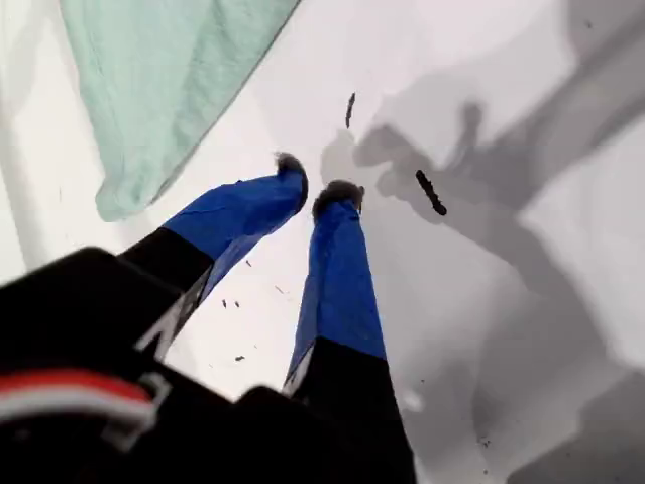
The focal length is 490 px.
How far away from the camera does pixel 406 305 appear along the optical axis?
0.186 metres

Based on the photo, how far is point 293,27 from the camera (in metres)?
0.191

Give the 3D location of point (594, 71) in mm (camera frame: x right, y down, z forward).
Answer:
(71, -45, 132)

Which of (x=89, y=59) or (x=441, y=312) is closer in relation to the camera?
(x=441, y=312)

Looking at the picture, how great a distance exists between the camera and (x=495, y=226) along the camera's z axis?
15.7 centimetres

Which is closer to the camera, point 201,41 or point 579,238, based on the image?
point 579,238

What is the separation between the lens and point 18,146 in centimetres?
38.5

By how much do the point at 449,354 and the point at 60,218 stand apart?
30.6 cm

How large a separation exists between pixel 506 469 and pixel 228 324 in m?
0.146

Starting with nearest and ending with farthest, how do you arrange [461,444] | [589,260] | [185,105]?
1. [589,260]
2. [461,444]
3. [185,105]

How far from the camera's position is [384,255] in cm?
18.7

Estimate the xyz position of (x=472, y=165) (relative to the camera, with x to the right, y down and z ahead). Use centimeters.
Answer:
(4.8, -2.4, 15.8)

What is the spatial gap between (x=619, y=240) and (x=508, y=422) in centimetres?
7.2

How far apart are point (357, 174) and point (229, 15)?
8.2cm

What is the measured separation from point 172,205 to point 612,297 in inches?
8.29

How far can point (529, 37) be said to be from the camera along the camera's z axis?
139mm

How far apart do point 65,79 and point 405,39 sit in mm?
245

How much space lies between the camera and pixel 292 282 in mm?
222

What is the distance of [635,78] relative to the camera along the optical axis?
0.414 feet

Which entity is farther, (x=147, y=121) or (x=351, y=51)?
(x=147, y=121)

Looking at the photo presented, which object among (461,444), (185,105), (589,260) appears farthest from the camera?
(185,105)

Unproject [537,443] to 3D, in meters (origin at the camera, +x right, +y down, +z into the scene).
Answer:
(0.071, 0.066, 0.165)

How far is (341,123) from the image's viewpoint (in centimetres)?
18.6
